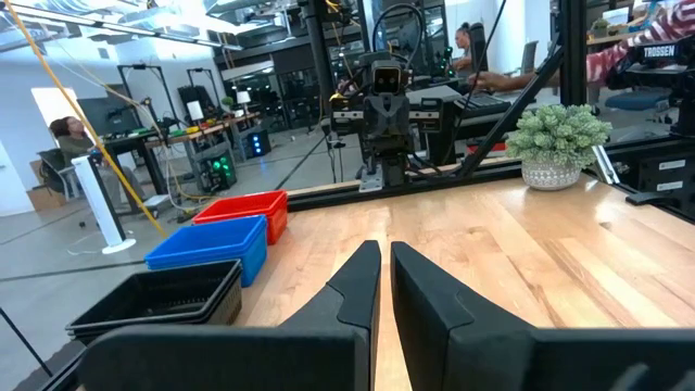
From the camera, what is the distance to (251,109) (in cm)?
493.4

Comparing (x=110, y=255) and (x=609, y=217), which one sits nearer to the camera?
(x=609, y=217)

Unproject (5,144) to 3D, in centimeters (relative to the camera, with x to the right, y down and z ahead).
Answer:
(-464.4, -72.3, 470.1)

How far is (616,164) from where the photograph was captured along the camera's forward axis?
70.4 cm

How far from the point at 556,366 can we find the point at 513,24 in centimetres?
563.0

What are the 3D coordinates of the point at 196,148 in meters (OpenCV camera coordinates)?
(-2.075, -0.677, 4.711)

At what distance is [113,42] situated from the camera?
4489mm

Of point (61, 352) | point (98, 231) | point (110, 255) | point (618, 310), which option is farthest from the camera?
point (98, 231)

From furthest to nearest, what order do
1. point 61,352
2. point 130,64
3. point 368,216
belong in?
point 130,64, point 61,352, point 368,216

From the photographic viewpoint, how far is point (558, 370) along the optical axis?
36 mm

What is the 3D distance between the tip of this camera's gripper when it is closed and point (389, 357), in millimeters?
255

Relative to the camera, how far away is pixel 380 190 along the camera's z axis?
76.1 centimetres

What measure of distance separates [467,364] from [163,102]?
5487 mm

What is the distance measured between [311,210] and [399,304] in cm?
69.7

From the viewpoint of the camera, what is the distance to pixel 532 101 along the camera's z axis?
704 mm

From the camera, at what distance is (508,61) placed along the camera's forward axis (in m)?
4.83

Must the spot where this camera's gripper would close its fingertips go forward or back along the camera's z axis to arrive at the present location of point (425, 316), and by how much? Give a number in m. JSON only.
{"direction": "back", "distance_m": 0.040}

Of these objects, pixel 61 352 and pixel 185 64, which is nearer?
pixel 61 352

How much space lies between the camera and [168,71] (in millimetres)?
4841

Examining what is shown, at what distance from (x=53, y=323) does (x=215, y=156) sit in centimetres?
266.9

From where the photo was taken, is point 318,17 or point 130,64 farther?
point 130,64

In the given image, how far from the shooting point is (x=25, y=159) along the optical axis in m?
4.83

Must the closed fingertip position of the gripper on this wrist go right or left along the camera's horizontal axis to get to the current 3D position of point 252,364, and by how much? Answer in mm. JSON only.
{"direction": "left", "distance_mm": 20}

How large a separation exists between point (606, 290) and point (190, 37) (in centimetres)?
546.9

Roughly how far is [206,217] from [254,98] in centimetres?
464.1

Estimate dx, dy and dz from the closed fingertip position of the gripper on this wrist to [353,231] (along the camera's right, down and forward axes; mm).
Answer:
(-5, 39, 512)

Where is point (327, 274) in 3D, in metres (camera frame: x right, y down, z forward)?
(-0.033, 0.107, 0.501)
